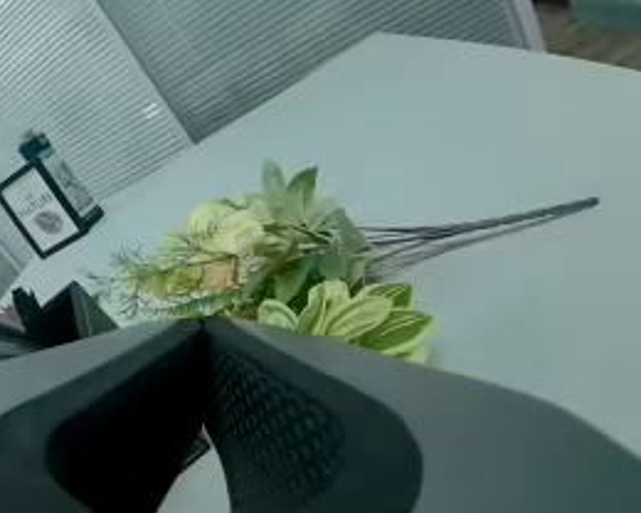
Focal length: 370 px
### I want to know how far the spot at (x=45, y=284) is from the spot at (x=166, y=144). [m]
They're about 0.646 metres apart.

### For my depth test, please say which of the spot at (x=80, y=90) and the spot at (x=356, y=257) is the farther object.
The spot at (x=80, y=90), I'd say.

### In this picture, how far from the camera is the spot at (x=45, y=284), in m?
The depth is 0.596 metres.

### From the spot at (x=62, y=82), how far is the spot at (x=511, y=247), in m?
My estimate is 1.255 metres.

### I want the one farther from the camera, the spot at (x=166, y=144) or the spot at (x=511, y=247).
Farther: the spot at (x=166, y=144)

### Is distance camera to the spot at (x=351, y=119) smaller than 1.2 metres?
Yes.

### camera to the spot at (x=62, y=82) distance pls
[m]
The camera is 0.901 metres from the spot at (x=62, y=82).

